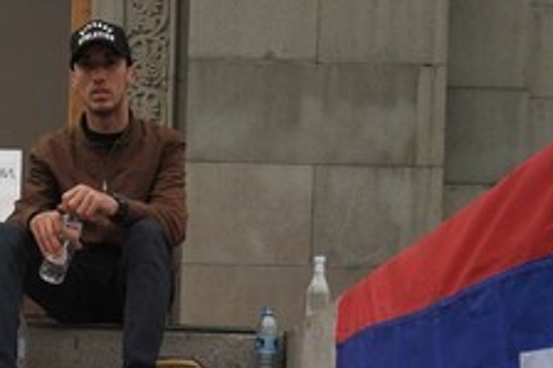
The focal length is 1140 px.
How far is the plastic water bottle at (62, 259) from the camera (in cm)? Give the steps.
Opposite edges: (74, 215), (47, 283)
Physical size ≈ 28.3 cm
Size in the image = √((74 - 47)² + (283 - 215)²) = 73 px
Distance = focal length × physical size / size in the image = 1140 × 28.3 / 73 = 441.9 cm
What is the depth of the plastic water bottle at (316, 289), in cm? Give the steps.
Opposite edges: (322, 254), (312, 315)
Physical size ≈ 34.7 cm
Size in the image = √((322 - 312)² + (315 - 254)²) = 62 px
Distance = focal length × physical size / size in the image = 1140 × 34.7 / 62 = 638.0 cm
